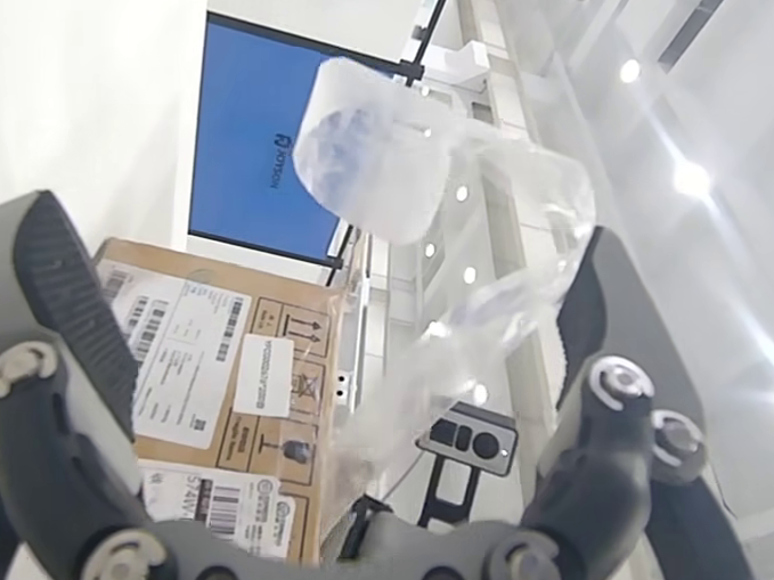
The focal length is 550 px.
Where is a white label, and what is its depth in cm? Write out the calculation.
Pixel: (267, 359)
Endpoints: (260, 415), (269, 337)
Size in the image = sqrt((269 - 260)^2 + (415 - 337)^2) = 79 px
True size: about 4.6 cm
Depth = focal length * true size / size in the image = 550 * 4.6 / 79 = 32.0 cm
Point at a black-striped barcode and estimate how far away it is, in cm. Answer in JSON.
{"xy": [161, 309], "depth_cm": 30.9}
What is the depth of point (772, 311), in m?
4.19
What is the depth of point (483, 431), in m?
0.37
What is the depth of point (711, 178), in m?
4.79
